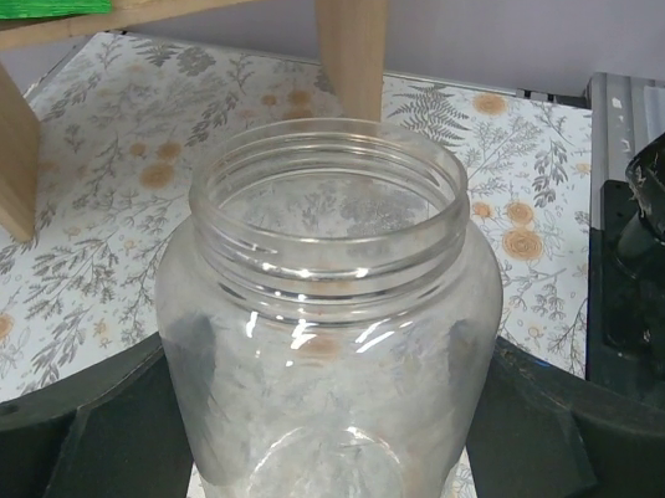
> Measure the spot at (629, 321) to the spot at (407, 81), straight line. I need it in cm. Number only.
39.4
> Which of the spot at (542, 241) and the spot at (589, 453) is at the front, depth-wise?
spot at (589, 453)
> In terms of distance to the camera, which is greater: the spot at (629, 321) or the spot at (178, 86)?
spot at (178, 86)
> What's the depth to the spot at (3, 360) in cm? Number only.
43.2
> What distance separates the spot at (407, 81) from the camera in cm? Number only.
64.4
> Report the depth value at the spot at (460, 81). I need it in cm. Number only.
66.6
